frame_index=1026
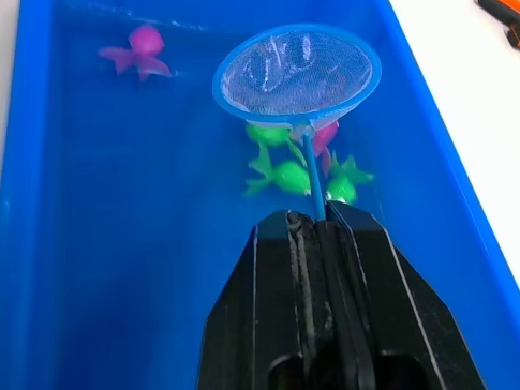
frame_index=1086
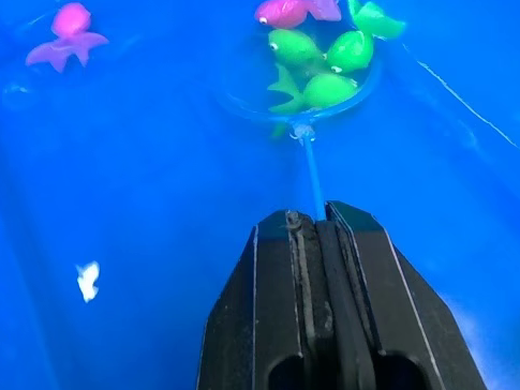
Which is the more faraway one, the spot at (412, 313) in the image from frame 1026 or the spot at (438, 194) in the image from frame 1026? spot at (438, 194) in the image from frame 1026
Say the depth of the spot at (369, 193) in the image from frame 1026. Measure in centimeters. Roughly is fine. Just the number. 24
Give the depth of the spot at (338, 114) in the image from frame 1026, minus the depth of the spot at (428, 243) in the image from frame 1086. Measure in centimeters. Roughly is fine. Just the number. 4
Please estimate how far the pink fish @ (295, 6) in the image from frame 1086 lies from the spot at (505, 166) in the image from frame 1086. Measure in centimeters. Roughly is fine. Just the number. 11
